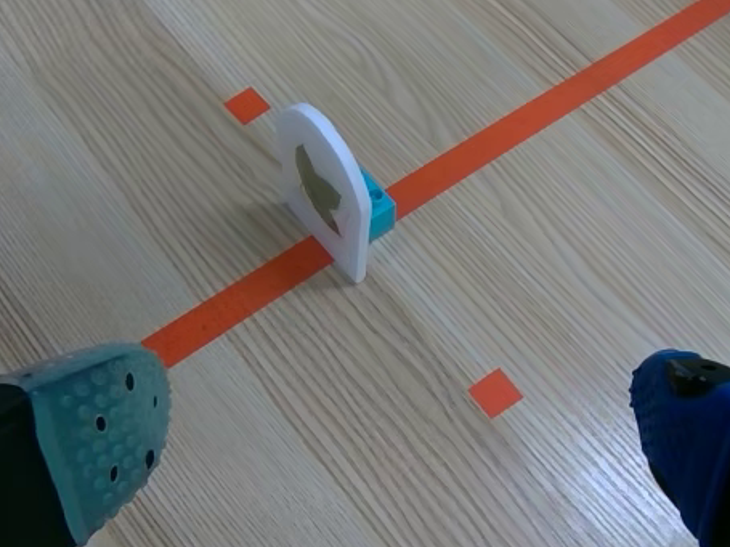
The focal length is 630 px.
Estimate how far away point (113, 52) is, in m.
0.361
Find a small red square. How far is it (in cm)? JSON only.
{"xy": [493, 392], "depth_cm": 30.8}
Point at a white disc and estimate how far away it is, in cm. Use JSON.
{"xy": [323, 182], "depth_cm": 27.6}
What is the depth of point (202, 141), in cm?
34.4
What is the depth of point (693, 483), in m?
0.098
